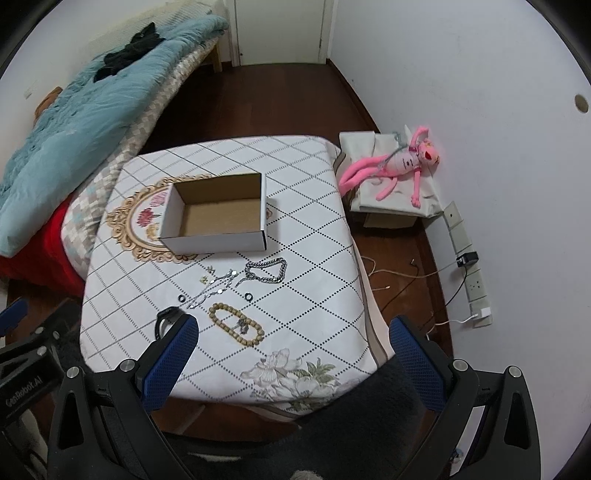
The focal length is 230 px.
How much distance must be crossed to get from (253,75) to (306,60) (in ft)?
2.062

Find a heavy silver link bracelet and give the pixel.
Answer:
[268,273]

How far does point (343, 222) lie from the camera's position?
0.435 metres

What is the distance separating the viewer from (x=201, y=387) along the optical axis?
0.989 feet

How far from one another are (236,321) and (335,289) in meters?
0.172

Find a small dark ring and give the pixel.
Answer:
(181,298)

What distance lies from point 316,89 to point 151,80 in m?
1.315

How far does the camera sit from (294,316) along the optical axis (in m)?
0.359

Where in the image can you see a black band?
(164, 321)

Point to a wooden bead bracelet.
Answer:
(236, 329)

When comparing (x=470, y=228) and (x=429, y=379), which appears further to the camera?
(x=470, y=228)

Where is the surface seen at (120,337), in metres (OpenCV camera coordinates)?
(-0.329, 0.164, 0.319)

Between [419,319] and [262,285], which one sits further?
[419,319]

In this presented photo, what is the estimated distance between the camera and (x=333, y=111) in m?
1.333

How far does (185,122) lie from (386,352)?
164.2 centimetres

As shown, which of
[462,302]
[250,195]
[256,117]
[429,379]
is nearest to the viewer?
[429,379]

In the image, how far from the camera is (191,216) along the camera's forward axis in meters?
0.426

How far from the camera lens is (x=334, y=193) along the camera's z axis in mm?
461

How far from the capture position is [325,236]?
0.417m

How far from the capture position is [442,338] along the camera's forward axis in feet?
2.371

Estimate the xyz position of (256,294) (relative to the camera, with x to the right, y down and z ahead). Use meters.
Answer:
(-0.061, 0.072, 0.371)

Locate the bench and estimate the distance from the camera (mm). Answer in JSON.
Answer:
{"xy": [303, 229], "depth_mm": 423}

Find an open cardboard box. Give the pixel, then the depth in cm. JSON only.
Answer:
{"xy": [214, 242], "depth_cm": 35.9}
